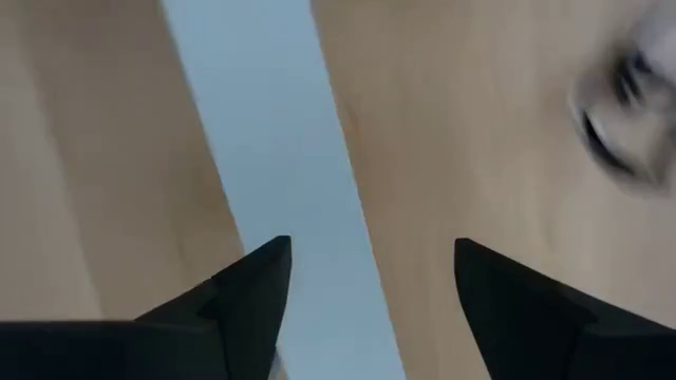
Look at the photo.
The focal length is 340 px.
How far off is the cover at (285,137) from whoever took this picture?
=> 12.0 cm.
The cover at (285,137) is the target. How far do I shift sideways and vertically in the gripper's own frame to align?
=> 3.0 cm left / 3.1 cm up.
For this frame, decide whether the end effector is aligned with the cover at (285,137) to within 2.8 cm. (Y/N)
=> N.
